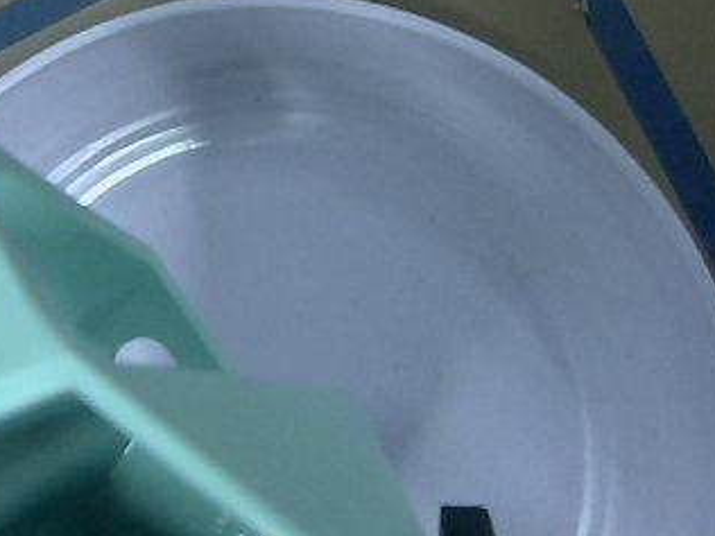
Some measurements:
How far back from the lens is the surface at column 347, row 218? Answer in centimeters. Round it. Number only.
24
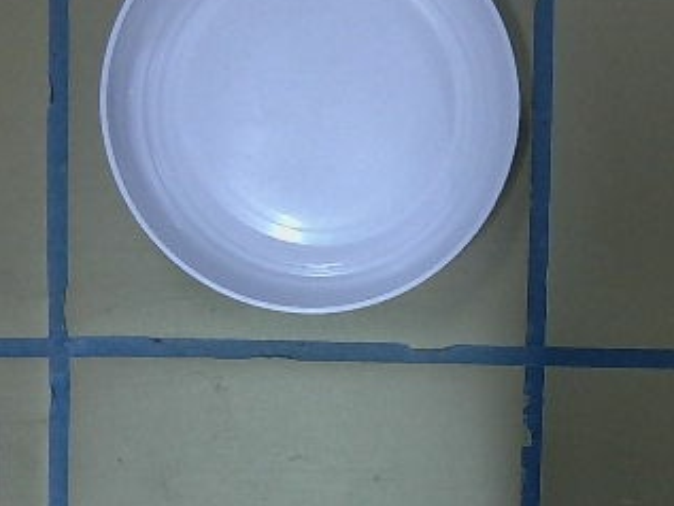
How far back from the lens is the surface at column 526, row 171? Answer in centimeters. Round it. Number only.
49
